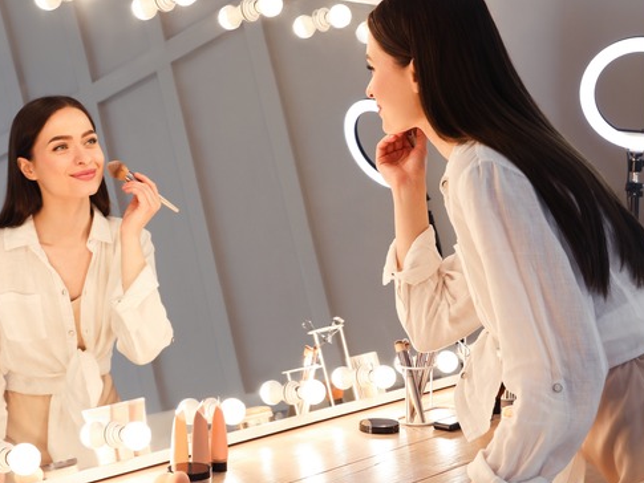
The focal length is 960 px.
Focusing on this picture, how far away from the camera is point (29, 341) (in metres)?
1.54

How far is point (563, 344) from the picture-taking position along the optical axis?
1.06m

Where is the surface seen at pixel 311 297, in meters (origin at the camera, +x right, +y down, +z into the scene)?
(-0.02, 0.12, 2.01)

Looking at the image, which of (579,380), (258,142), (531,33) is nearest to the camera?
(579,380)

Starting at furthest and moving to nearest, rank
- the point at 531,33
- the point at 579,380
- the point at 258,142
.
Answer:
the point at 531,33 > the point at 258,142 > the point at 579,380

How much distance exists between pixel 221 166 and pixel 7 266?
49 cm

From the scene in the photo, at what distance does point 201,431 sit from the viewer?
1.58 m

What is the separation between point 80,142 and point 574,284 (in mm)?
905

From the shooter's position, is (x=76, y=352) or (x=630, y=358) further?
(x=76, y=352)

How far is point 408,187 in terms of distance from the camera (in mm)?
1653

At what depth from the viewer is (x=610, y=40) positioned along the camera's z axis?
3.00m

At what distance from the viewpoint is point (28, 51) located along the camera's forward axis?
5.19ft

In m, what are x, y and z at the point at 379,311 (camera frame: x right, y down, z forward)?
(0.13, 0.15, 2.14)

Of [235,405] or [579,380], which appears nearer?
[579,380]

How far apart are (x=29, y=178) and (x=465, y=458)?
0.85 meters

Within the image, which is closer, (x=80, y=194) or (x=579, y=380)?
(x=579, y=380)

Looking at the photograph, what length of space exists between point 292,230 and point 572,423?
1025 millimetres

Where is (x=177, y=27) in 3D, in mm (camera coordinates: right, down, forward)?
(-277, -410, 1830)

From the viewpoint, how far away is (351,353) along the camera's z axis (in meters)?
2.08

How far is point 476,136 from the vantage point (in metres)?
1.16

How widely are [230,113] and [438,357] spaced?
777 millimetres

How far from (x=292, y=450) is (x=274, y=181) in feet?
1.81

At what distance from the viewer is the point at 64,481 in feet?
5.14
